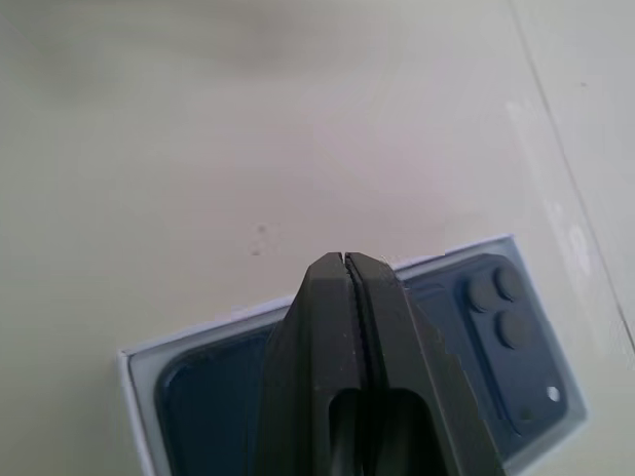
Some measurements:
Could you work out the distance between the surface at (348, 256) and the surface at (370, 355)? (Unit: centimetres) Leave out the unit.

3.3

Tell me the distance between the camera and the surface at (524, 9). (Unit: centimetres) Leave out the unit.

32.3

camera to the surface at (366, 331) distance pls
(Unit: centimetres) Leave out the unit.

6.8

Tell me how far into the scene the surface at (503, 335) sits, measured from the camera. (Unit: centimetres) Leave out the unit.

15.6

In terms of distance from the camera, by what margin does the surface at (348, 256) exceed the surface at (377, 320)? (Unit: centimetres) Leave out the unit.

2.6

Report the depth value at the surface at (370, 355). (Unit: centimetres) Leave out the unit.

6.5

